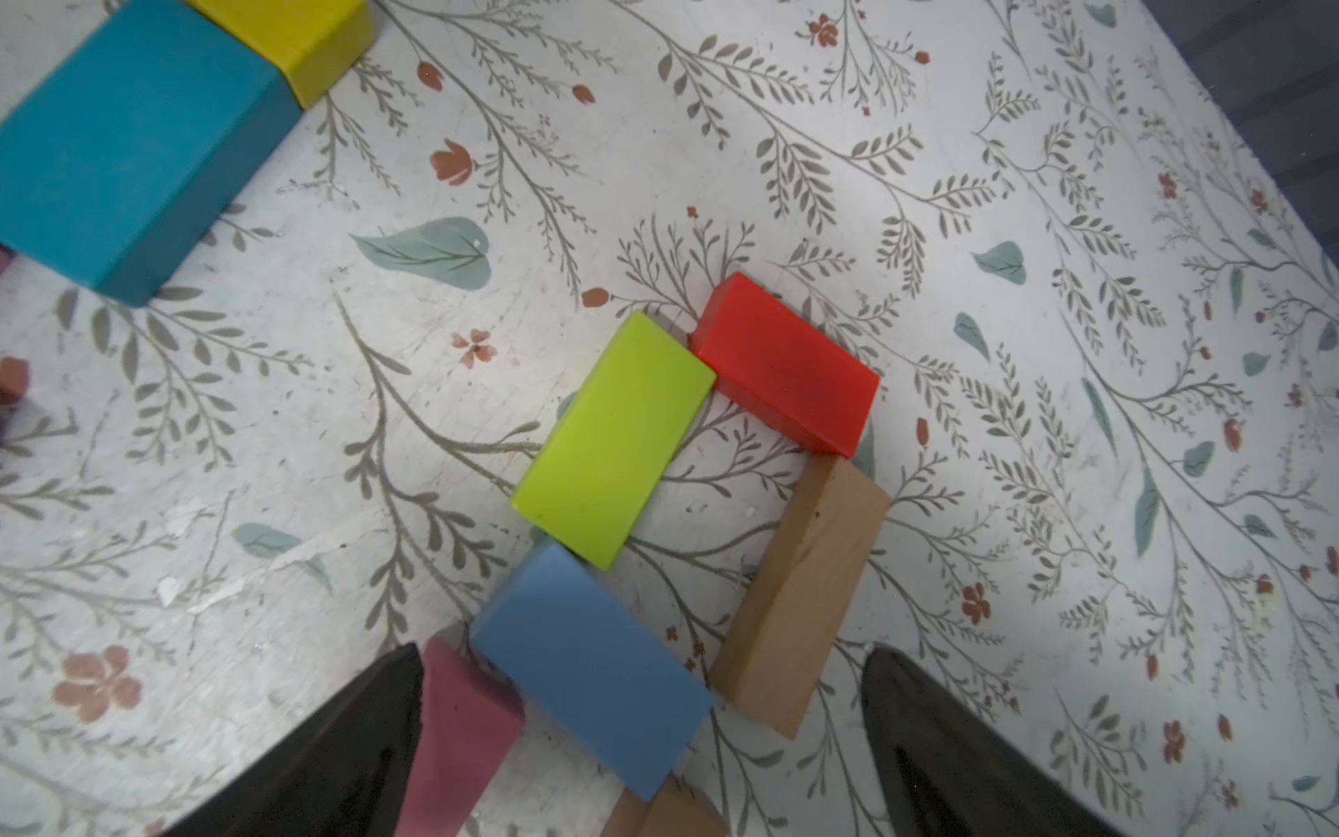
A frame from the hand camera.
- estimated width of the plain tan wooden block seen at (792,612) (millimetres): 28
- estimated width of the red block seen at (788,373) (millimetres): 32
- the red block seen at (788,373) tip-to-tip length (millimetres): 62
